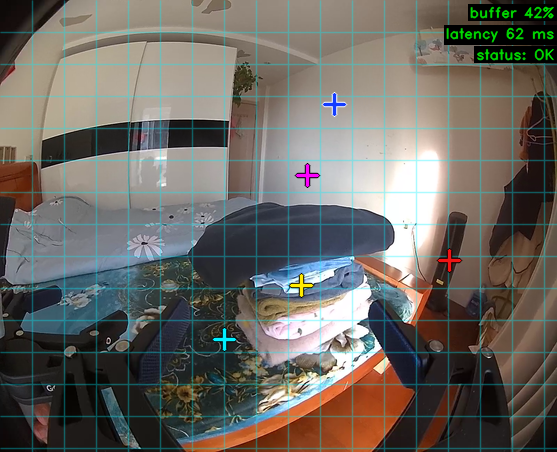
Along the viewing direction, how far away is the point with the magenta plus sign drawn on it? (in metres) 2.73
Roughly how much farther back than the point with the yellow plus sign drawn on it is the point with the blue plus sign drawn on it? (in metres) 1.71
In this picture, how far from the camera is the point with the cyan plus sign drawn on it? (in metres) 0.44
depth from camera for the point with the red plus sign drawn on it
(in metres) 1.10
